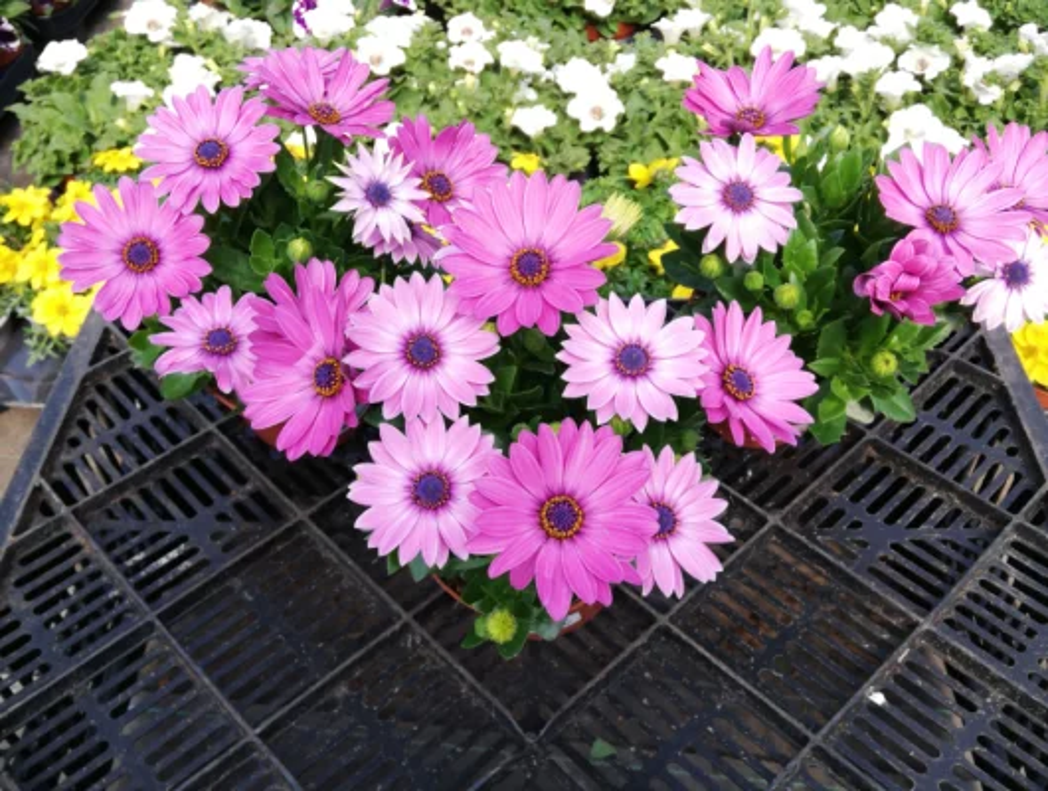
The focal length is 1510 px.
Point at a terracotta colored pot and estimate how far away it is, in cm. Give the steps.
Pixel: (572, 617)
Opposite edges: (441, 590), (592, 619)
Apparent span = √((592 − 441)² + (619 − 590)²) = 154 px
True span ≈ 8.2 cm
Distance = focal length × true span / apparent span = 1510 × 8.2 / 154 = 80.4 cm
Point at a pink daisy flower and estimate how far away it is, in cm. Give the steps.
Pixel: (564, 515)
Opposite edges: (550, 615), (582, 424)
Apparent span = √((582 − 550)² + (615 − 424)²) = 194 px
True span ≈ 8.7 cm
Distance = focal length × true span / apparent span = 1510 × 8.7 / 194 = 67.7 cm
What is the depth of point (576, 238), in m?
0.70
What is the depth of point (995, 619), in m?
0.81
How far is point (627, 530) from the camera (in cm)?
67.4
